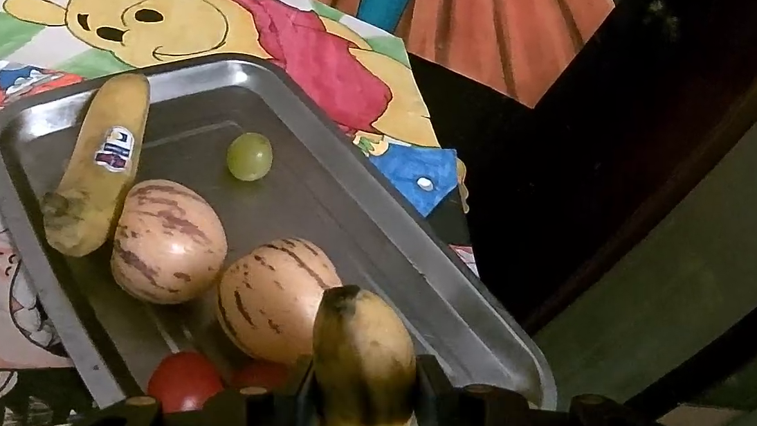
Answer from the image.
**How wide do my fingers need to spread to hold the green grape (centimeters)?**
The green grape is roughly 2.4 cm across.

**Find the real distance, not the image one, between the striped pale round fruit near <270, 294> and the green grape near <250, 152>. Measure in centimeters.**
The straight-line distance between the striped pale round fruit near <270, 294> and the green grape near <250, 152> is 10.5 cm.

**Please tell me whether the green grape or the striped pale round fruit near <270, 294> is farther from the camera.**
As for the green grape and the striped pale round fruit near <270, 294>, the farther away is the green grape.

